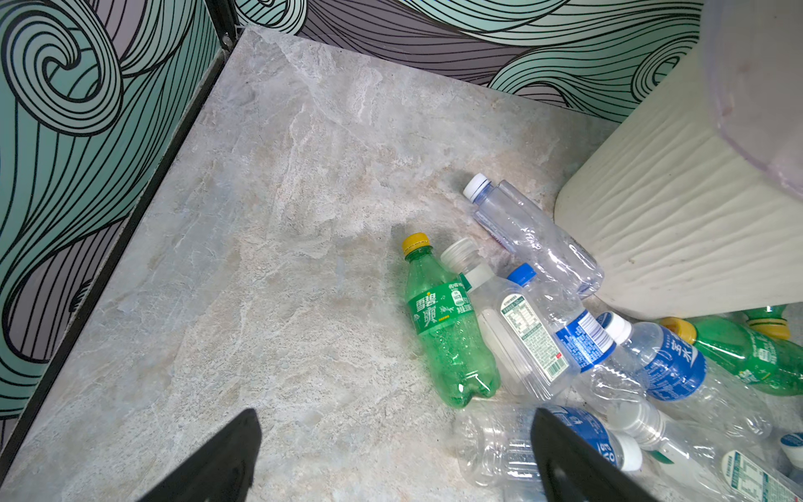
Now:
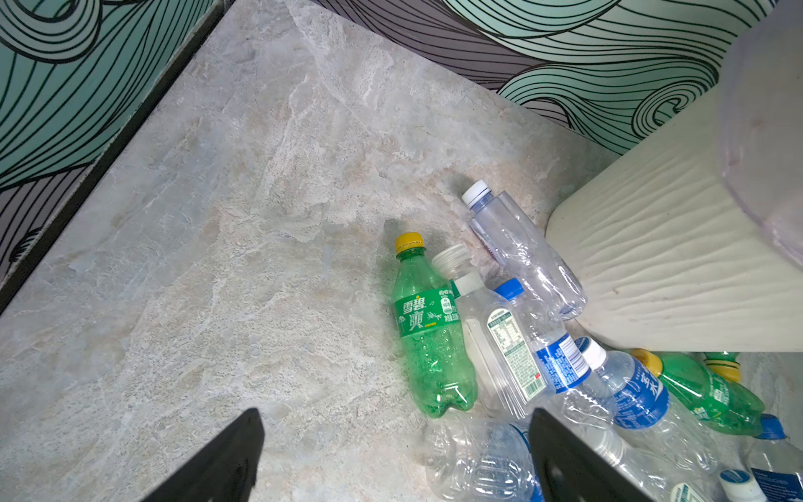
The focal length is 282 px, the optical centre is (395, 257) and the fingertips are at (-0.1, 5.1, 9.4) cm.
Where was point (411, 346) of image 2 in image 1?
[429, 342]
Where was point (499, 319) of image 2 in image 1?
[512, 305]
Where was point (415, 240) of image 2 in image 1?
[421, 240]
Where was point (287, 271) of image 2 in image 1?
[305, 287]
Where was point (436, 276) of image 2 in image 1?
[447, 272]
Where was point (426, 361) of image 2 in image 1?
[446, 355]
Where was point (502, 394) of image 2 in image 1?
[527, 380]
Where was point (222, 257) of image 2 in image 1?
[245, 282]
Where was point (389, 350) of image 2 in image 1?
[410, 349]
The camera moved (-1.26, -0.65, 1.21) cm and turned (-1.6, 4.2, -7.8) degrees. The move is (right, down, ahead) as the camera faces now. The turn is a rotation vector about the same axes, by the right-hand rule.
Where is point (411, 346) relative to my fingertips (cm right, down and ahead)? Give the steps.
Match in image 1: (429, 342)
Lens distortion: small
Without the rotation = (429, 342) rotated by (1.6, -4.2, 7.8) degrees = (397, 336)
Parallax in x = 397 - 411 = -14 px
Pixels from centre = 397 - 395 = 2 px
Depth = (focal length * move right - pixels from centre * move ahead) / parallax = (282 * (-1.26) - 2 * 1.21) / (-14) = (-355.32 - 2.42) / (-14) = -357.74 / (-14) = 25.6 cm
Right of the camera: about 1.4 cm
Down from the camera: about 7.5 cm
From the fingertips = (right, down, depth) - fingertips = (1.4, 7.5, 25.6) - (-0.1, 5.1, 9.4) = (1.5, 2.4, 16.2) cm
Between the fingers? no
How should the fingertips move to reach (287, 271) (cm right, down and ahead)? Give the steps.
Match in image 1: (305, 287)
Lens distortion: small
Without the rotation = (305, 287) rotated by (1.6, -4.2, 7.8) degrees = (279, 266)
Parallax in x = 279 - 287 = -8 px, too small to triangulate
Depth: about 28.5 cm
Right of the camera = (x - centre x) * depth / focal length = (287 - 395) * 28.5 / 282 = -10.9 cm
Down from the camera = (y - centre y) * depth / focal length = (271 - 257) * 28.5 / 282 = 1.4 cm
From the fingertips = (right, down, depth) - fingertips = (-10.9, 1.4, 28.5) - (-0.1, 5.1, 9.4) = (-10.8, -3.7, 19.1) cm
Between the fingers? no
